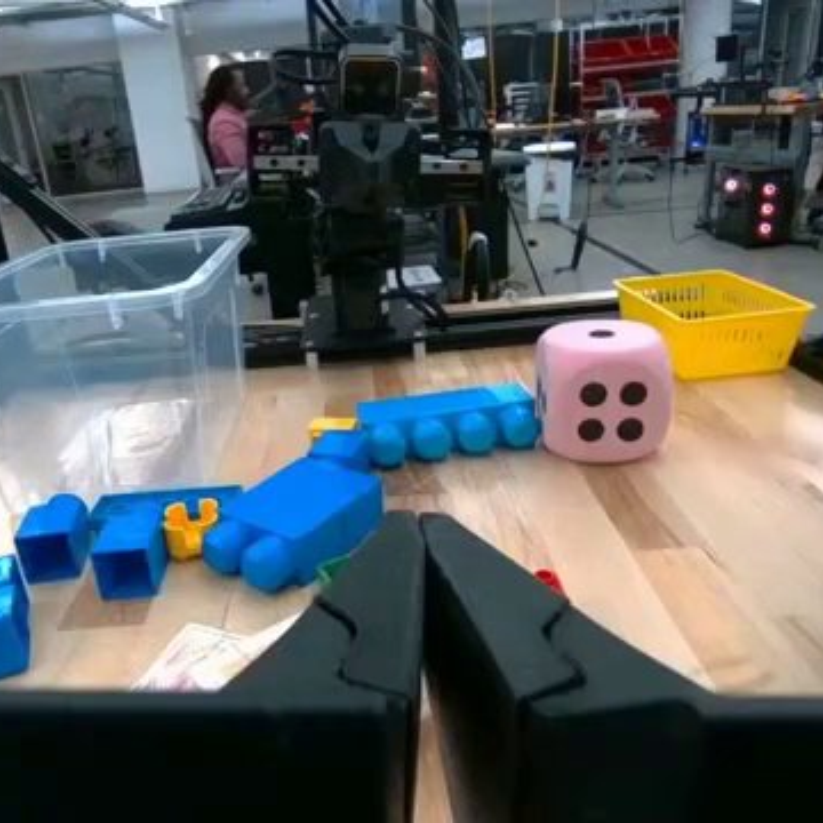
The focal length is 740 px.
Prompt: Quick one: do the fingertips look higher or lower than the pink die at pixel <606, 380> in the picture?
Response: lower

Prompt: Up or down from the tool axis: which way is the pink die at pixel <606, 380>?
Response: down

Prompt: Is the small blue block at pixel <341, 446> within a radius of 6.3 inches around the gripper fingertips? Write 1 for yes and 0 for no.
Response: 0

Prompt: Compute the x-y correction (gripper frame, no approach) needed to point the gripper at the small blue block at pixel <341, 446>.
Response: left: 0.7 inches; down: 5.4 inches

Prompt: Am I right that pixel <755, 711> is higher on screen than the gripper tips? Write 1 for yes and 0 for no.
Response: 0

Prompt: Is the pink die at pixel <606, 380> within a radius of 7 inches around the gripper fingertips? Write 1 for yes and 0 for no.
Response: 0

